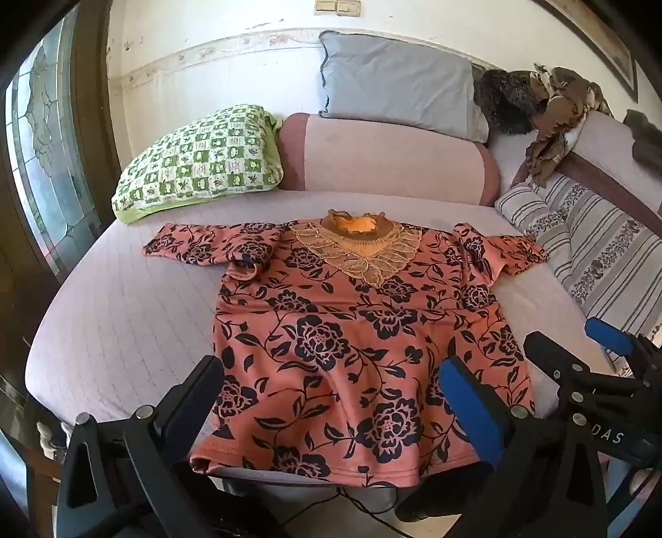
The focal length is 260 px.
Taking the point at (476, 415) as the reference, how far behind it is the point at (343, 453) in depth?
Roughly 0.16 metres.
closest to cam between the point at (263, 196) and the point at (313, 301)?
The point at (313, 301) is in front.
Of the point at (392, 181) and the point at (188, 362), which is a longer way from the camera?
The point at (392, 181) is more distant.
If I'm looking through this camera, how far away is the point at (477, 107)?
Its depth is about 0.70 metres.
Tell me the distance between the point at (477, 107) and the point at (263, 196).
approx 0.89 metres
